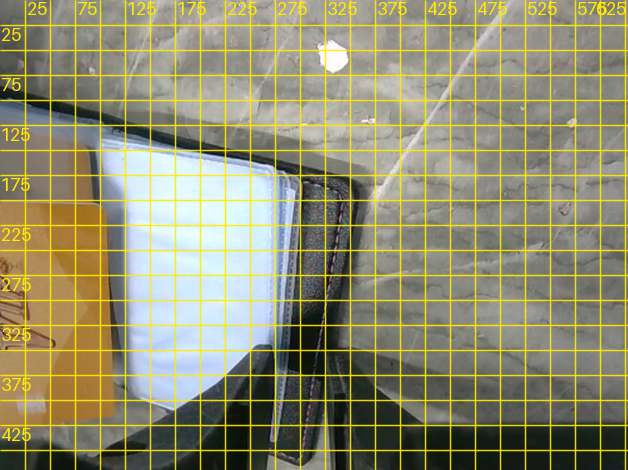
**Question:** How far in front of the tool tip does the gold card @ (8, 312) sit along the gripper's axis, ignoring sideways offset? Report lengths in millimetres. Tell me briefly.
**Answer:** Something like 6 millimeters.

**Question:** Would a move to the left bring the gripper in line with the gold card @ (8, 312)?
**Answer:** Yes.

